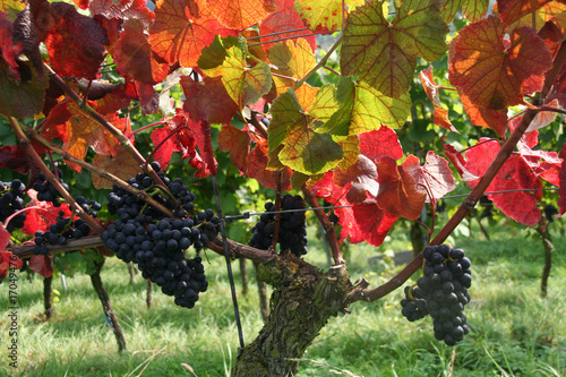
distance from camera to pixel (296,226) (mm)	848
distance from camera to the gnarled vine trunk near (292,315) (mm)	817
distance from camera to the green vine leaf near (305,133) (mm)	666
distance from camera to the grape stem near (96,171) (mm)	725
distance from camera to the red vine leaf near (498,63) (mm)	609
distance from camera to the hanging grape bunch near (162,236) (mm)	716
